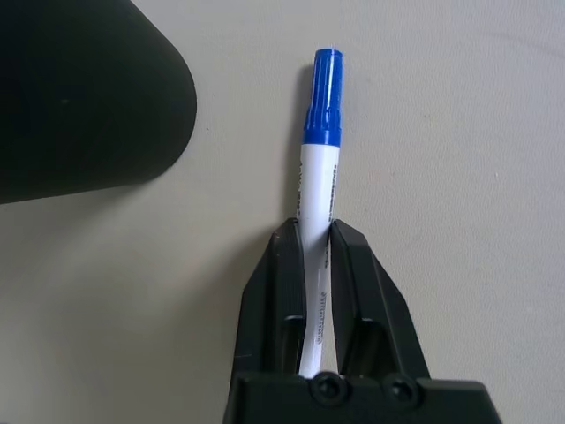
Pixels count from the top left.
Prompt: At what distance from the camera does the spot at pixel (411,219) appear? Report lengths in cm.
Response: 12.6

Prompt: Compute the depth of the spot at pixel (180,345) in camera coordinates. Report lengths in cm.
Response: 14.3

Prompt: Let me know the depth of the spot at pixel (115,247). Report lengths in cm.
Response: 14.4

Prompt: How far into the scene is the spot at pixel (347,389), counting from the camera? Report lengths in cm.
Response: 5.9

